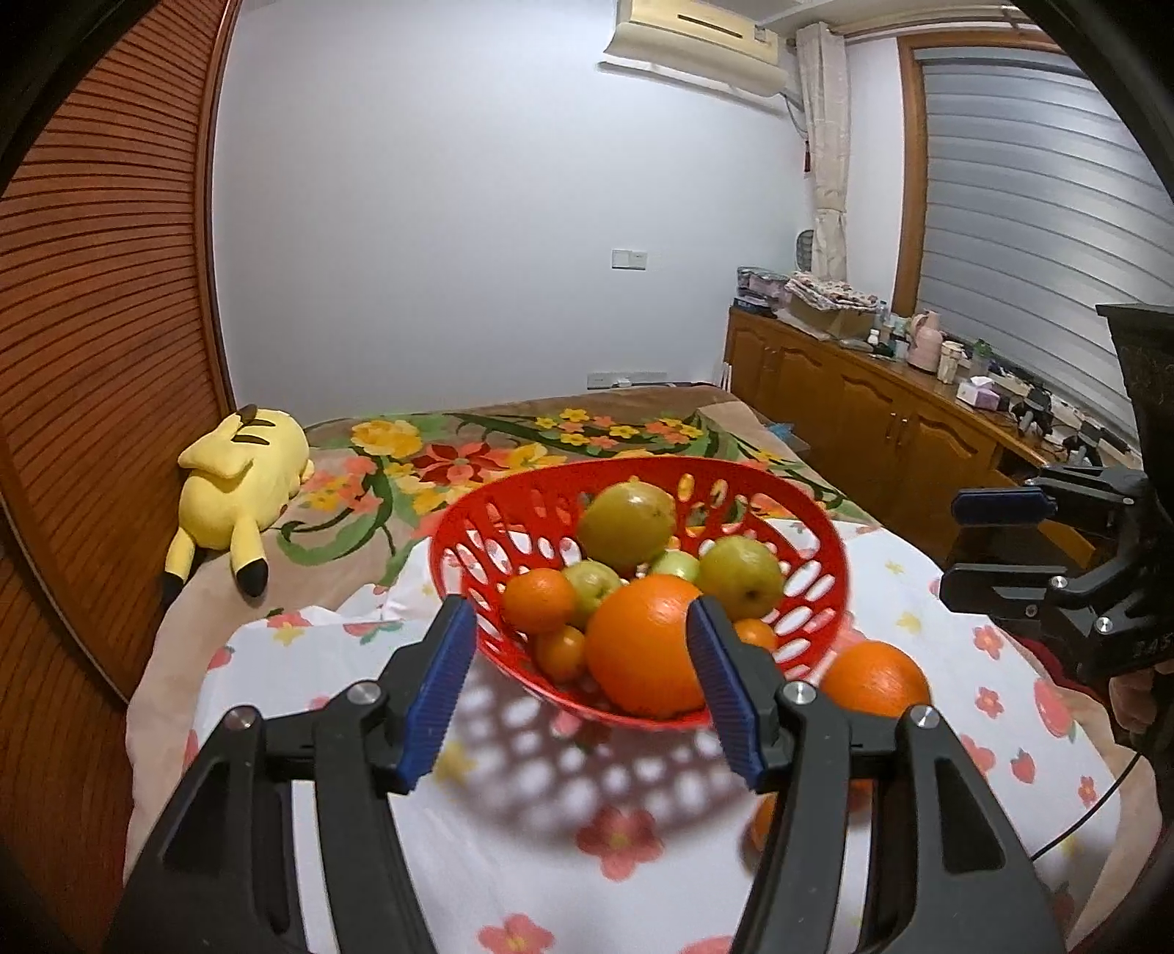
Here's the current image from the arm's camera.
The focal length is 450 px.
Query: Give me the depth of the large orange at (637, 657).
(1) 77 cm (2) 41 cm (3) 22 cm (4) 12 cm
Result: 3
Query: the green-yellow fruit at (625, 528) how wide
(1) 6 cm (2) 13 cm
Result: 1
Query: Of the yellow plush toy at (246, 468) and the red fruit basket at (515, 525), which lies nearer to the camera?
(1) the yellow plush toy (2) the red fruit basket
Result: 2
Query: Please give distance of the yellow plush toy at (246, 468) from the green-yellow fruit at (625, 528).
(1) 76 cm (2) 22 cm (3) 41 cm
Result: 1
